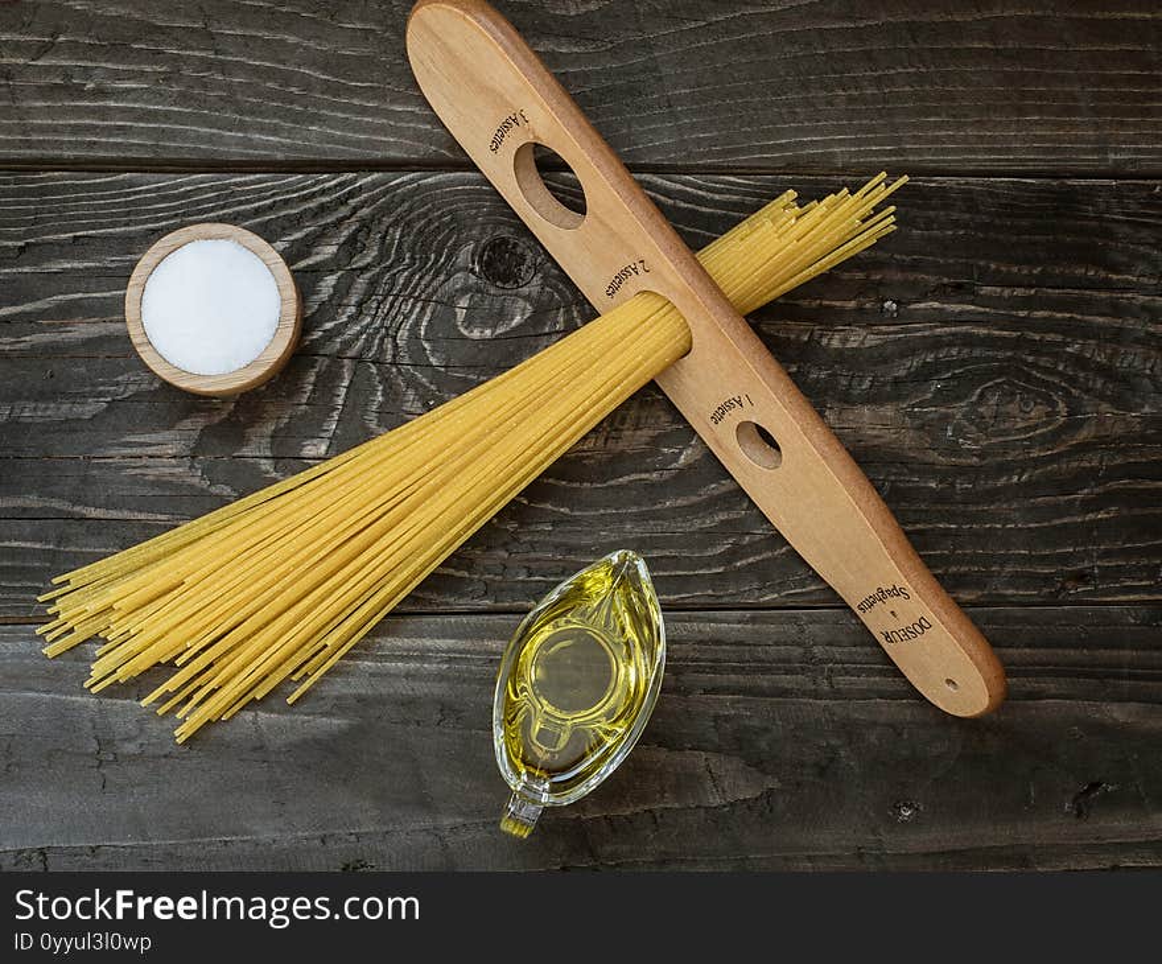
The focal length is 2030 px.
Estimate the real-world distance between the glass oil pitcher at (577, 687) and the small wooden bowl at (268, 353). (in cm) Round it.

roughly 12 cm

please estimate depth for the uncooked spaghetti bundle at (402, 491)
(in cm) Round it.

I'd say 53 cm.

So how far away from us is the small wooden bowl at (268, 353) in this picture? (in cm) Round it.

Depth: 55 cm.

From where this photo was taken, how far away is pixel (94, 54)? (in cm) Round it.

Looks like 57 cm.

